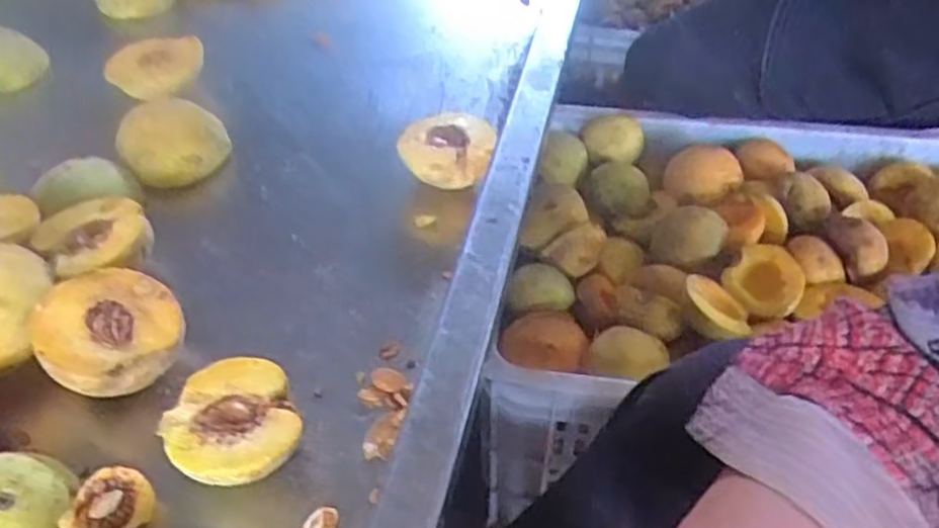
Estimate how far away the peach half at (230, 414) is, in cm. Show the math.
Edges: (158, 423), (303, 423)
True size ≈ 6.9 cm
Size in the image = 303 - 158 = 145 px
Focal length ≈ 770 px
Distance from the camera = focal length * true size / size in the image = 770 * 6.9 / 145 = 36.6 cm
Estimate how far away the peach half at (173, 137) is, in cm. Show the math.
Edges: (115, 143), (232, 143)
True size ≈ 7.8 cm
Size in the image = 232 - 115 = 117 px
Distance from the camera = focal length * true size / size in the image = 770 * 7.8 / 117 = 51.3 cm
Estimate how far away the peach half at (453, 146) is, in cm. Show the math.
Edges: (396, 145), (496, 145)
True size ≈ 6.7 cm
Size in the image = 496 - 396 = 100 px
Distance from the camera = focal length * true size / size in the image = 770 * 6.7 / 100 = 51.6 cm
